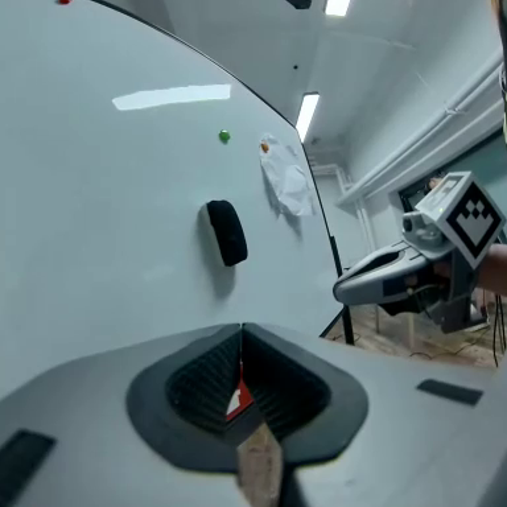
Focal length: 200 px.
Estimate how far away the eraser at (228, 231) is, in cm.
33.1
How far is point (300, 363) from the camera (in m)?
0.07
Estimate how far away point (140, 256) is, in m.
0.24
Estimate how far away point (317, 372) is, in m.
0.06
